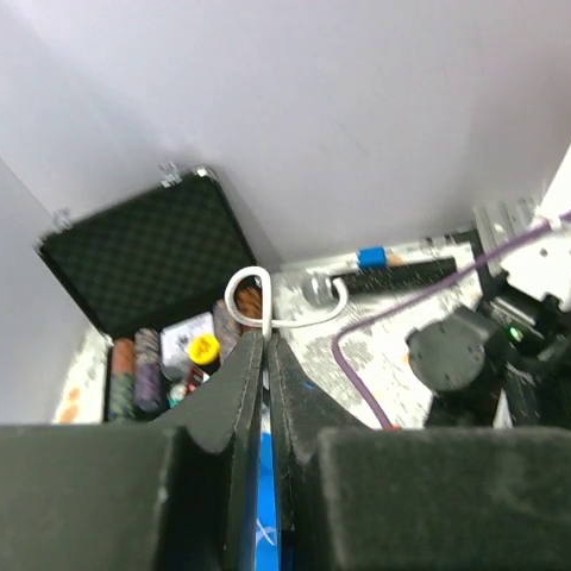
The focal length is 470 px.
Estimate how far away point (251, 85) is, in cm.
61.7
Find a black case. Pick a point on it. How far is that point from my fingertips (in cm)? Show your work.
Where the fingertips would meet: pixel (265, 346), depth ≈ 14.9 cm
Black case: pixel (149, 262), depth ≈ 74.9 cm
Forward = object depth − fingertip depth = 74.9 − 14.9 = 60.0 cm
Right of the fingertips ≈ -19.2 cm
Down from the fingertips ≈ -6.2 cm
Distance = √(forward² + right² + down²) = √(60.0² + (-19.2)² + (-6.2)²) = 63.3 cm
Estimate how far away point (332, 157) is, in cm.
69.2
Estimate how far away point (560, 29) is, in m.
0.53
